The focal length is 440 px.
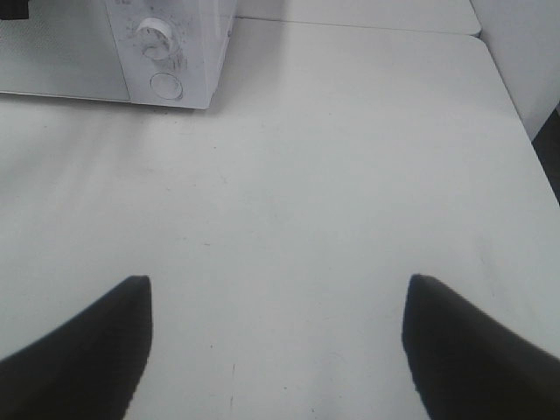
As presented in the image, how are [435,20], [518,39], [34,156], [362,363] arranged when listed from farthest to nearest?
[435,20] → [518,39] → [34,156] → [362,363]

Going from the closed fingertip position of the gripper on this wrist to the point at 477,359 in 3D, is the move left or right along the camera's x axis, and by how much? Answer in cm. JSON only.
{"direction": "right", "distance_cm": 3.8}

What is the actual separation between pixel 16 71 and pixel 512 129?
584mm

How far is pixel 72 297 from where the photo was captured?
0.372m

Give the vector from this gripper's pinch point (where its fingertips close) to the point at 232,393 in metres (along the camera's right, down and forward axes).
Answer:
(-0.036, 0.118, 0.207)

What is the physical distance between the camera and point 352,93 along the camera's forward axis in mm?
576

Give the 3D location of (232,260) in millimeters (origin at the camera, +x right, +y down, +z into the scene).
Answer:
(-44, 62, 402)

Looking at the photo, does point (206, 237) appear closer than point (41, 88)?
Yes

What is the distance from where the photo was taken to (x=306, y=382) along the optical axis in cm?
33.5

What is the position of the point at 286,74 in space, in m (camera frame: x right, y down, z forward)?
(0.009, -0.160, 0.595)

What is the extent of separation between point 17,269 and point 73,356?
0.368 meters

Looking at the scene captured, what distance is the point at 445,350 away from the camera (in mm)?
97

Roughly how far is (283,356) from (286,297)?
0.165 feet

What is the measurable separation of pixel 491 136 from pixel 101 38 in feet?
1.492

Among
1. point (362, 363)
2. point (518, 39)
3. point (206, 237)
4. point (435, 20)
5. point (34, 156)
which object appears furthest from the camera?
point (435, 20)

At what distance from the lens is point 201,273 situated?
15.41 inches

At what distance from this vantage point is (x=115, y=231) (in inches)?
16.42

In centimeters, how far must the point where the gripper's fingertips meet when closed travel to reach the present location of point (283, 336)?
25.2

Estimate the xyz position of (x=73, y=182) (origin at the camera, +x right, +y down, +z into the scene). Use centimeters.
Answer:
(-21.3, -1.0, 45.5)

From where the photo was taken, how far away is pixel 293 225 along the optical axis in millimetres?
430

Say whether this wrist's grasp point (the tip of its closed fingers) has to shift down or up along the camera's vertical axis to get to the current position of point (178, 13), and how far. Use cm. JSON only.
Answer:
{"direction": "up", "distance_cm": 20.5}

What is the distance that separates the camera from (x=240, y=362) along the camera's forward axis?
34.2 centimetres

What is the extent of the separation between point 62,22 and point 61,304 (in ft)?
0.905

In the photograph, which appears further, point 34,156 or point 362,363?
point 34,156

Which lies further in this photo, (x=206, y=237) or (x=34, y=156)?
(x=34, y=156)

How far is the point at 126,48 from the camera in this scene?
0.459 m

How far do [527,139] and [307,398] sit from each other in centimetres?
41.0
